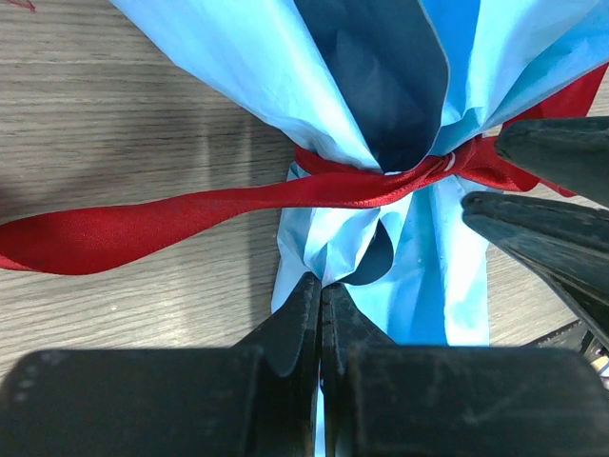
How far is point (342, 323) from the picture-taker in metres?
0.094

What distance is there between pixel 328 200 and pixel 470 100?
0.045 metres

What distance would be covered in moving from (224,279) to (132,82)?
0.081 m

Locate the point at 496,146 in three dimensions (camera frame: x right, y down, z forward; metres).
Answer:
(0.054, -0.023, 0.112)

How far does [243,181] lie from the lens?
0.150m

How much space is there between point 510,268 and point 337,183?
217 millimetres

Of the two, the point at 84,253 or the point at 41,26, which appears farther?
the point at 84,253

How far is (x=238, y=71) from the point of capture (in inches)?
3.79

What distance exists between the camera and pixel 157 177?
0.445 feet

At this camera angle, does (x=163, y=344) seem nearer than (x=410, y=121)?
No

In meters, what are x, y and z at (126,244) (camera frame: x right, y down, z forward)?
(-0.055, 0.005, 0.129)

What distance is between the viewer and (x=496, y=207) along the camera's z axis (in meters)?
0.095

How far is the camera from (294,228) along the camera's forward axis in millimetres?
143

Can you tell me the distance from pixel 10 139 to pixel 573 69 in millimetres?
153

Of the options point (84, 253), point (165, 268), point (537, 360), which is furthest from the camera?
point (165, 268)

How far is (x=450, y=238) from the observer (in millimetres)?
168

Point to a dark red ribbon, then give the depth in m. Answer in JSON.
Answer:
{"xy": [161, 214], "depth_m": 0.129}

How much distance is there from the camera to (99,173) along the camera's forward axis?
127 mm
